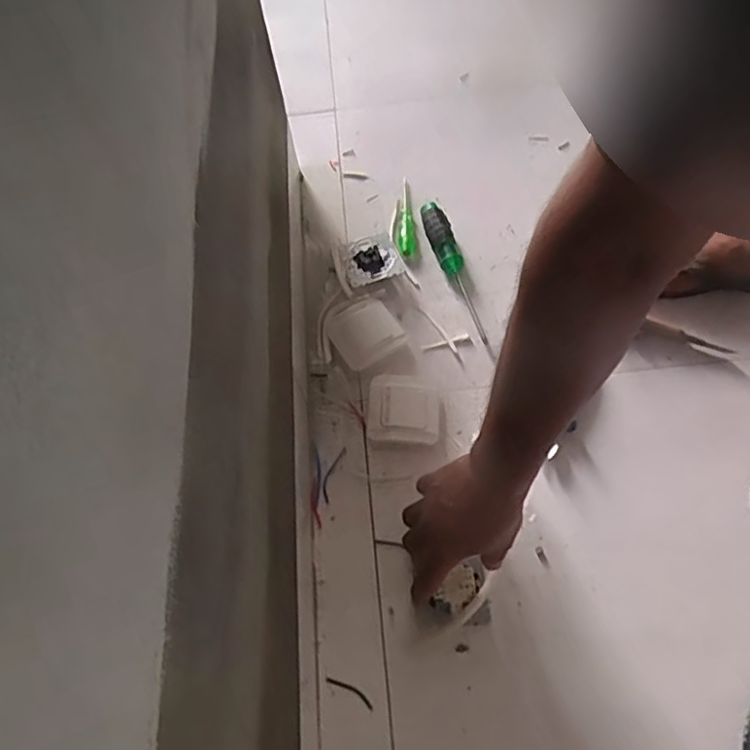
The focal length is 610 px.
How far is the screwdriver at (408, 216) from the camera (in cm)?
86.4
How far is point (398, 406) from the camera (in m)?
0.692
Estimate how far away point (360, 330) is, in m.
0.754
